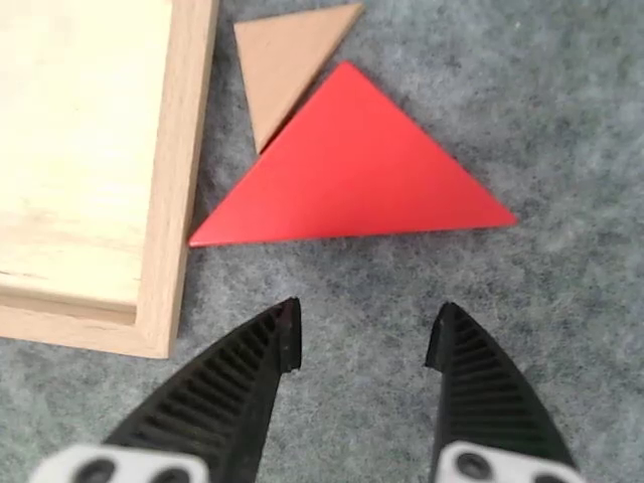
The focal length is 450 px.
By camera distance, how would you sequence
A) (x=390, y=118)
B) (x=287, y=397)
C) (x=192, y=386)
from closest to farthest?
(x=192, y=386)
(x=390, y=118)
(x=287, y=397)

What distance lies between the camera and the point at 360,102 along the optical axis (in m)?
0.13

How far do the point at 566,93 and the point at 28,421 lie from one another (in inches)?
7.81

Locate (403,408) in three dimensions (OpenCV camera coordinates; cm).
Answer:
(2.3, 5.6, 15.3)

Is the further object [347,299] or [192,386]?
[347,299]

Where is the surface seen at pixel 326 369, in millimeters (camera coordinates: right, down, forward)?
(-2, 42, 150)

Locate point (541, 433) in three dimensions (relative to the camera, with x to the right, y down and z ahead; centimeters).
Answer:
(3.8, 3.5, 8.2)

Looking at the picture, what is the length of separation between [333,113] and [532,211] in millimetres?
70

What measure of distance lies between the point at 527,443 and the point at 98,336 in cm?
11.4

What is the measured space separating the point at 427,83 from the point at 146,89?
0.265 feet

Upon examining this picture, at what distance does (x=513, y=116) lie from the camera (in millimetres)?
138

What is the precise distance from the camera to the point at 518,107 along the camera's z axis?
13.7cm

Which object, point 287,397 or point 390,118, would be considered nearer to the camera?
point 390,118

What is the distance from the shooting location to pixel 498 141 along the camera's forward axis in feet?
0.46

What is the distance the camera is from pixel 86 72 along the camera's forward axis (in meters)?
0.13

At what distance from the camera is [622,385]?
0.513 feet

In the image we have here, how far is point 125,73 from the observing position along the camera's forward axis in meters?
0.13

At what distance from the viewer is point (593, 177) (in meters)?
0.14

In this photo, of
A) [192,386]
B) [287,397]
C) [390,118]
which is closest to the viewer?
[192,386]

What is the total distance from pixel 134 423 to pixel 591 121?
14.5cm

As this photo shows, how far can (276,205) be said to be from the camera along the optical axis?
13.1cm

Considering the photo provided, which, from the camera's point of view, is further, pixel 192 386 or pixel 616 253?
pixel 616 253

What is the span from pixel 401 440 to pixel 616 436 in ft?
0.25
